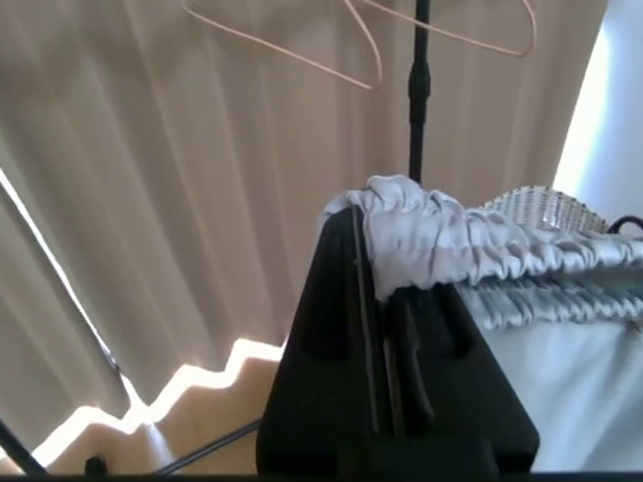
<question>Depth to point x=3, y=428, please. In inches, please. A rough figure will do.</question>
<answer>~26in.</answer>
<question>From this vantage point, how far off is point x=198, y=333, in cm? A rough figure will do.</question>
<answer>~112cm.</answer>
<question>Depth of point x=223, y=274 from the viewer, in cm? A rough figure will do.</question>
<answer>~108cm.</answer>
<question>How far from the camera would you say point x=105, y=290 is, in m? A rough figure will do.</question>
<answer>~0.96m.</answer>
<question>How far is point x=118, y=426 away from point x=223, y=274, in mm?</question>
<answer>~476mm.</answer>
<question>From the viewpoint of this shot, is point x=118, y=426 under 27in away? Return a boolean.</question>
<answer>False</answer>
